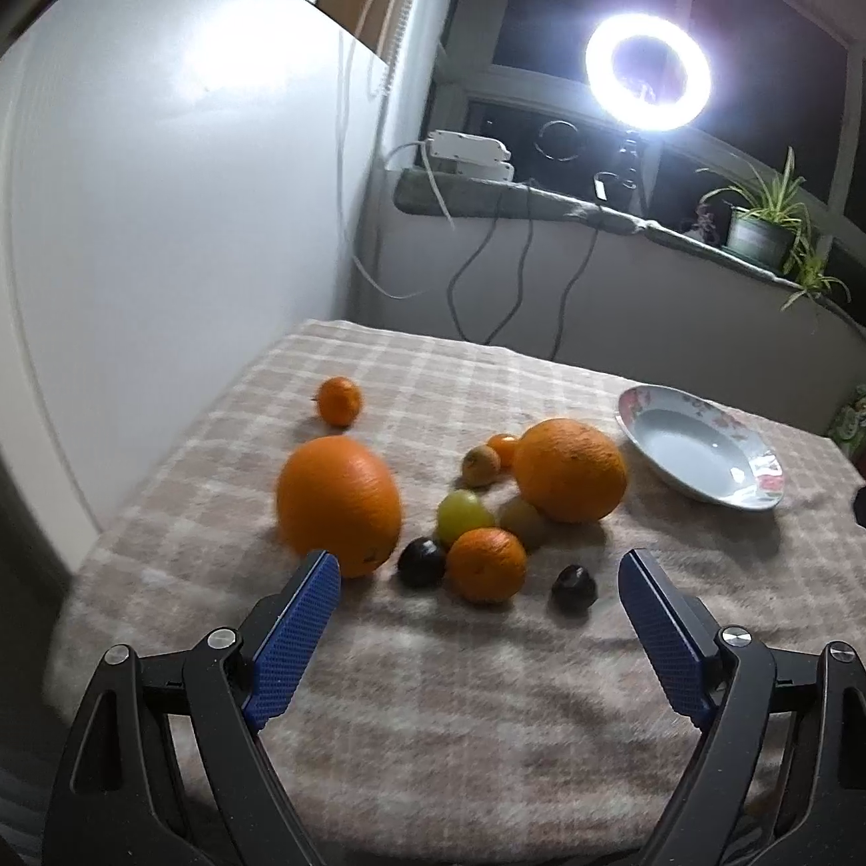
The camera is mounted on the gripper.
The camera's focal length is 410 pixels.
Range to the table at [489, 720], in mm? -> I'd estimate 150 mm.
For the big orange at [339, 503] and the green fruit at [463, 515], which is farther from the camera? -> The green fruit is further away.
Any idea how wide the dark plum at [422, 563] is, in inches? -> I'd say 1.0 in.
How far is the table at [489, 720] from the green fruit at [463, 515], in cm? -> They're about 10.9 cm apart.
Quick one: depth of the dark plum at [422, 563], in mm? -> Estimated at 200 mm.
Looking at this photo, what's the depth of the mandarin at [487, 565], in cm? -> Roughly 19.1 cm.
